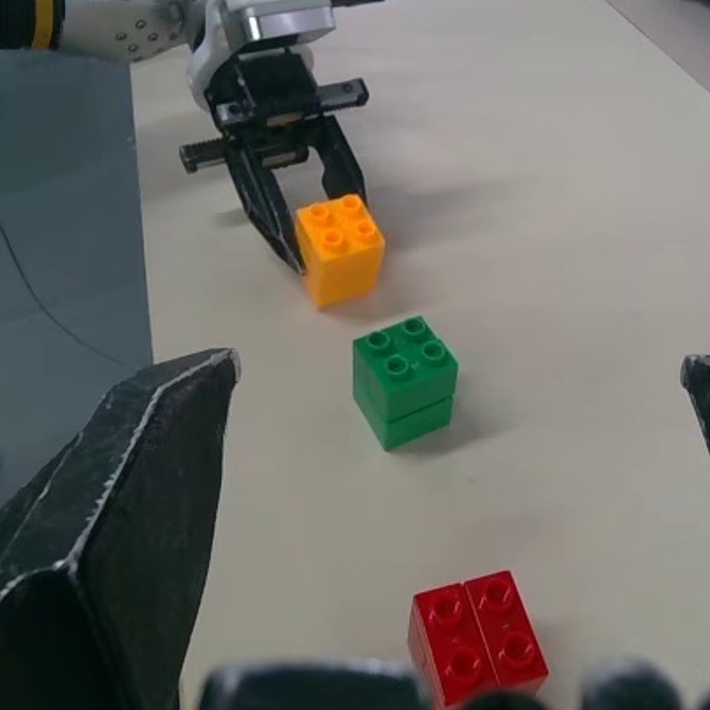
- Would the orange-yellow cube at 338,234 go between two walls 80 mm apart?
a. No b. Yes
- b
